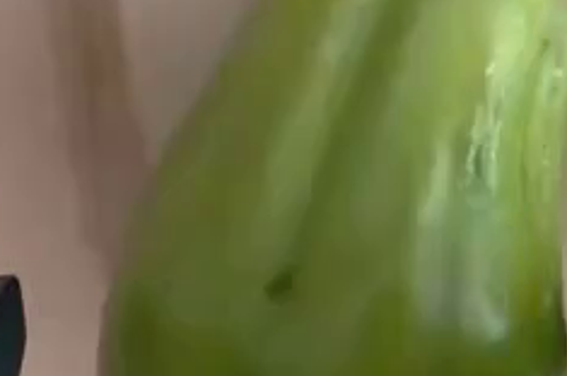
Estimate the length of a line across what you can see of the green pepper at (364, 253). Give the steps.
Real size: about 5.7 cm
Edge pixels: (127, 244), (561, 261)
Size in the image = sqrt((561 - 127)^2 + (261 - 244)^2) = 434 px
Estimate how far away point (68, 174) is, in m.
0.149
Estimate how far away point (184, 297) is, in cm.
9.6
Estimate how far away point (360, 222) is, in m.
0.091
